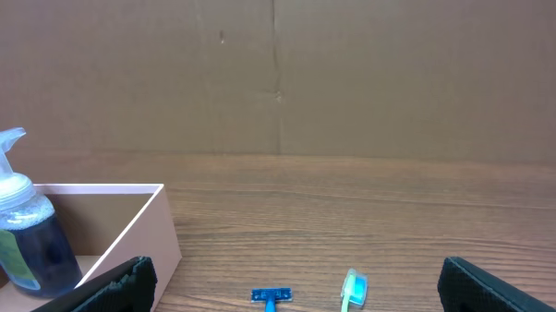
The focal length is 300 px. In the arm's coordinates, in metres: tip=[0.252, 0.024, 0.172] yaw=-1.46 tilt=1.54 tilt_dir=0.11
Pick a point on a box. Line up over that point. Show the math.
Box: pixel (115, 220)
Where the gripper would land: below the picture
Error right in the picture ~ -0.205 m
Error up in the picture ~ 0.206 m
Picture right, in the arm's axes = (cos(yaw), sin(yaw)) = (cos(-1.46), sin(-1.46)) = (0.111, -0.994)
Picture up, in the arm's axes = (-sin(yaw), cos(yaw)) = (0.994, 0.111)
Move = error right * picture right + error up * picture up = -0.205 * (0.111, -0.994) + 0.206 * (0.994, 0.111) = (0.182, 0.227) m
Target = tip + move = (0.252, 0.024) + (0.182, 0.227) = (0.434, 0.251) m
Length of the move = sqrt(0.182**2 + 0.227**2) = 0.291 m
Lined up before the move (within 0.02 m)? 0.291 >= 0.02, so no
